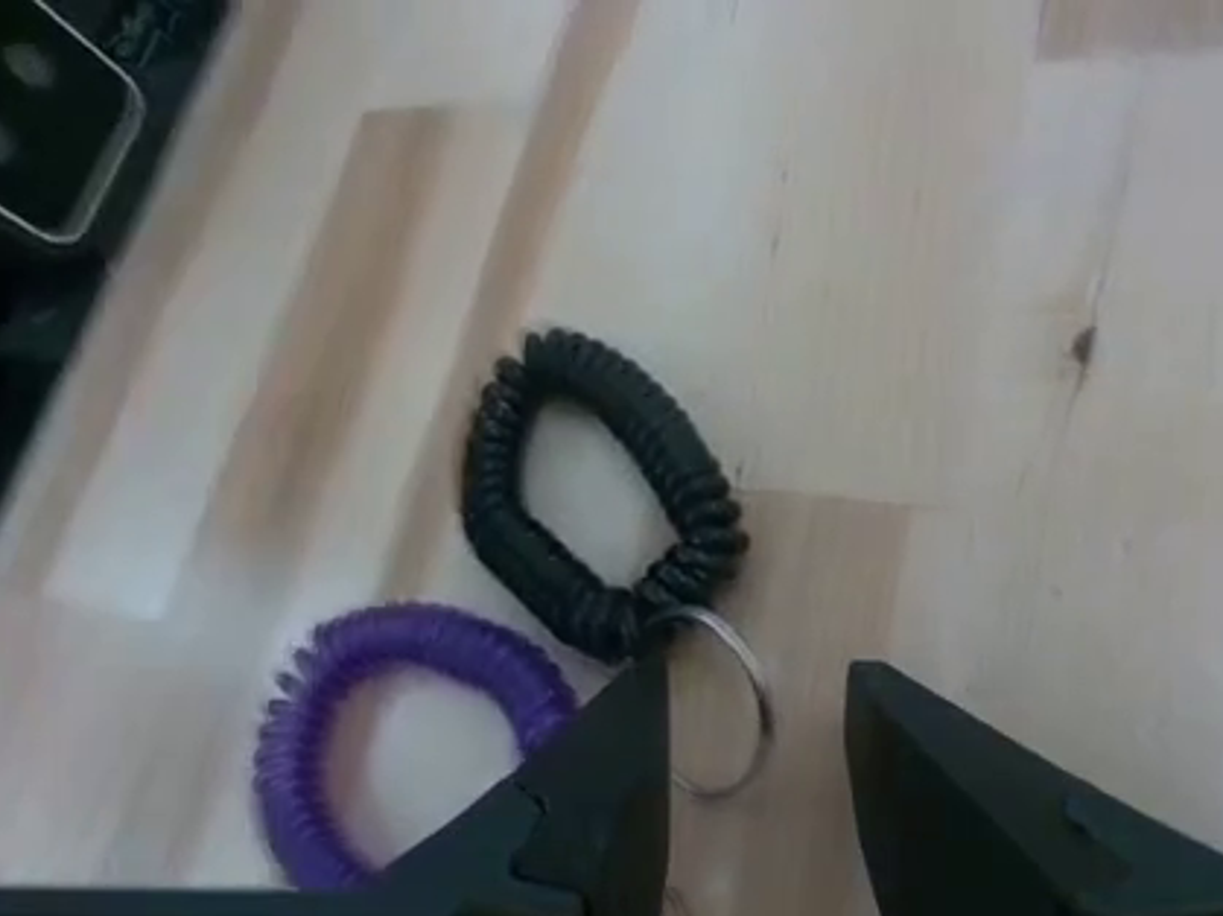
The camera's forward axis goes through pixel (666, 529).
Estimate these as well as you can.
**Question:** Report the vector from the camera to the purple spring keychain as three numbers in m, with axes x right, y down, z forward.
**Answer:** (-0.043, 0.016, 0.142)

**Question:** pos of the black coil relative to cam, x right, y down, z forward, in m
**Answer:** (-0.010, 0.011, 0.129)

